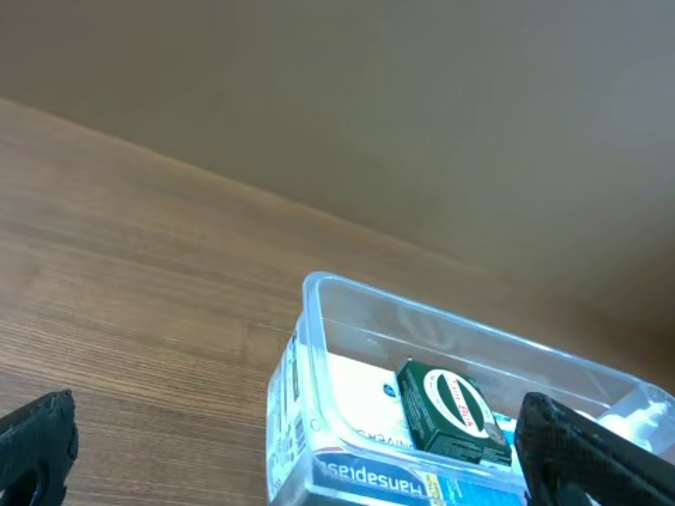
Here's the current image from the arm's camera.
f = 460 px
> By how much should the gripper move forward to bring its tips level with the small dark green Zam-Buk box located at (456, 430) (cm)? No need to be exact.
14
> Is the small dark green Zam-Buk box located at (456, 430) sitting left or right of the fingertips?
right
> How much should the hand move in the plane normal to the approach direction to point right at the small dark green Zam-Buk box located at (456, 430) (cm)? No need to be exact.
10 right, 16 down
